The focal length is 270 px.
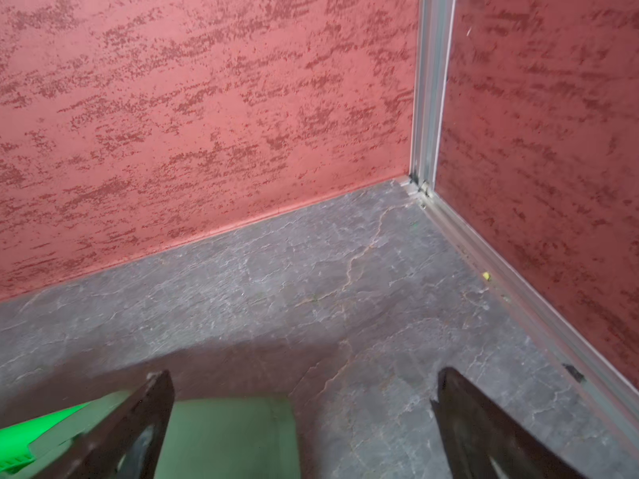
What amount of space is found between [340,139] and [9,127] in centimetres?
46.3

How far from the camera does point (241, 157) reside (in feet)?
1.404

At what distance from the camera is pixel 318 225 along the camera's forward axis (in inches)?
17.58

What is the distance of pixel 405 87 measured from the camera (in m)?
0.436

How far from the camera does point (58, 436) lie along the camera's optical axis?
6.98 inches

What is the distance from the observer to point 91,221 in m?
0.429

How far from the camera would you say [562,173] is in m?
0.288

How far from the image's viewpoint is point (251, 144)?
41.9 cm

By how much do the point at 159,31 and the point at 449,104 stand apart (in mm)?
409

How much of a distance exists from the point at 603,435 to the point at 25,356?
25.77 inches

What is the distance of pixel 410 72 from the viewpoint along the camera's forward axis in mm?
423

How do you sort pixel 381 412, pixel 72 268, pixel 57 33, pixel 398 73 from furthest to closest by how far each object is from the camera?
pixel 72 268 > pixel 398 73 > pixel 57 33 > pixel 381 412

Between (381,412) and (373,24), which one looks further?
(373,24)

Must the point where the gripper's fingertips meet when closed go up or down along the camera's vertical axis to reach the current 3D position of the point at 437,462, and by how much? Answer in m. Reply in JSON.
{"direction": "down", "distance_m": 0.118}

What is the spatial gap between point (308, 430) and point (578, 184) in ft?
1.111

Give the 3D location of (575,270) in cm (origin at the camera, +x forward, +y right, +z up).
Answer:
(30.6, 27.1, -3.1)

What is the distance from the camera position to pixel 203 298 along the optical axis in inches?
15.00

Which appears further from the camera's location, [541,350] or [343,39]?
[343,39]

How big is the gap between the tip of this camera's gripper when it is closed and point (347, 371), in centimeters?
20.7

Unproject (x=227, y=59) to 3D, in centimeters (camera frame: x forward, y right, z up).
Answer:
(34.4, -12.3, 22.3)

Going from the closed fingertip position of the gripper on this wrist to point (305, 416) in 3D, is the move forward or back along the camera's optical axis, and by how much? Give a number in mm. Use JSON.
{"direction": "forward", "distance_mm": 166}

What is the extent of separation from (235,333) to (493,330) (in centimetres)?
28.9

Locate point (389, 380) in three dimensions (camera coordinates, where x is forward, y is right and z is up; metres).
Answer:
(0.273, 0.068, -0.129)

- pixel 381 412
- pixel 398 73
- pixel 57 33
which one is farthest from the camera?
pixel 398 73

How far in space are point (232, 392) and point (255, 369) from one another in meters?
0.031

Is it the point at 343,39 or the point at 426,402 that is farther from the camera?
the point at 343,39

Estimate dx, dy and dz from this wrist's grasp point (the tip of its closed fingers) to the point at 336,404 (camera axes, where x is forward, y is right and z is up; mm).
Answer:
(169, 22, -100)
